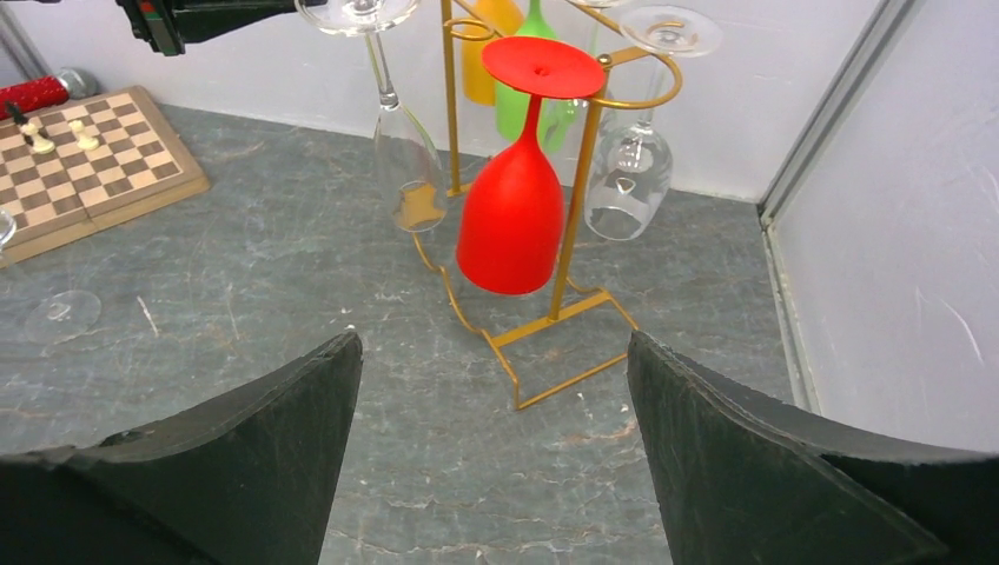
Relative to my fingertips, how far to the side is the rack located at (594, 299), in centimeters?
right by 10.8

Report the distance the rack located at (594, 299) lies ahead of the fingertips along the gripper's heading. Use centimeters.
26.3

